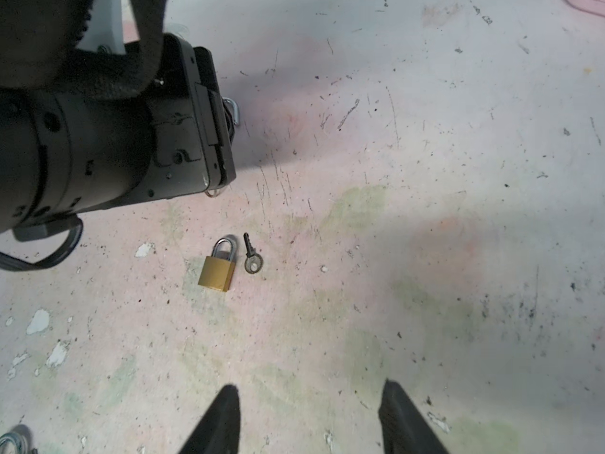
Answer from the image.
Query: If you had to nudge the small brass padlock at (x=217, y=269) out of the gripper's reach, which direction, right or left, in the camera frame would you nudge it?
Result: Left.
Query: To measure how far the small brass padlock at (x=217, y=269) is from the gripper, holding the tape's zero end at the small brass padlock at (x=217, y=269), which way would the tape run as seen from the camera, left or right?
Result: Right.
